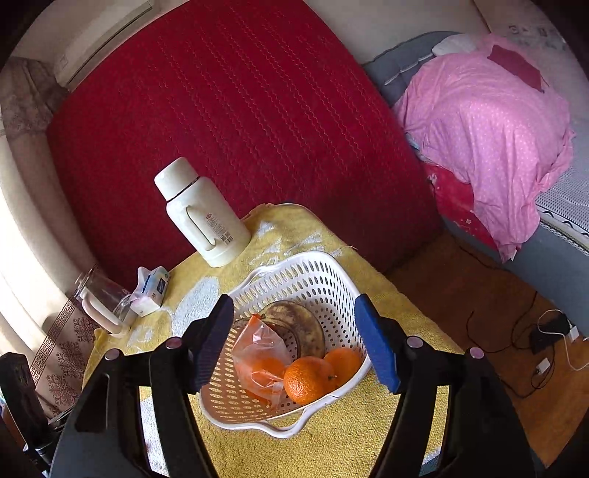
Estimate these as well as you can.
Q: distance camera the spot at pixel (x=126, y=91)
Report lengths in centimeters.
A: 73.0 centimeters
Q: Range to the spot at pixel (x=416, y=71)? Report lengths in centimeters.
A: 100.9 centimeters
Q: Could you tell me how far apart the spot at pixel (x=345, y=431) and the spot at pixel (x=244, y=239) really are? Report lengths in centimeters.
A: 42.2 centimeters
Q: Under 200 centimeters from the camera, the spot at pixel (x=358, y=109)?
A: yes
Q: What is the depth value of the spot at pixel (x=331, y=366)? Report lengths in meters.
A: 0.146 meters
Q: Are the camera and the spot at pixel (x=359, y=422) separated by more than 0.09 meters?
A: yes
